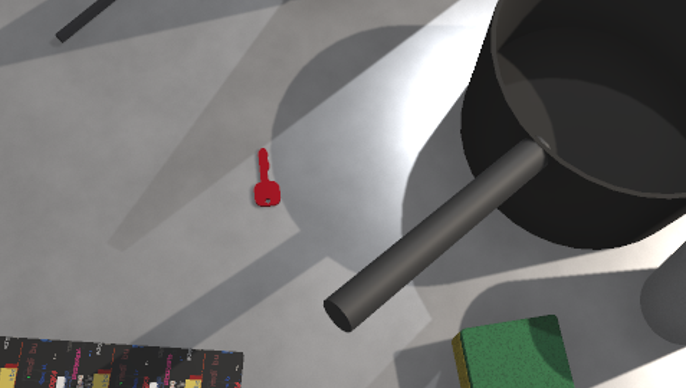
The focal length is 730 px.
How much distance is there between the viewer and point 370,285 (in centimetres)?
37.9

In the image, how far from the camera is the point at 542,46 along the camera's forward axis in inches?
23.57

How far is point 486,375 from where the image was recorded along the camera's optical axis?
1.534 ft

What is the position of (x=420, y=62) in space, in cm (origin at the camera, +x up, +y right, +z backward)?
(10.5, 6.3, -59.3)

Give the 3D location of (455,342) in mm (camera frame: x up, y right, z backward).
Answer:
(-103, 78, -497)

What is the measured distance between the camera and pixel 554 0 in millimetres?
569

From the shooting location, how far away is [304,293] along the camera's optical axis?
520mm

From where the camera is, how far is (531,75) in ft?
1.931

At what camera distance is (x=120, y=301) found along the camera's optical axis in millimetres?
513

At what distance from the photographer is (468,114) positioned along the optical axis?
1.774 ft

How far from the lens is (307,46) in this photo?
0.594 meters
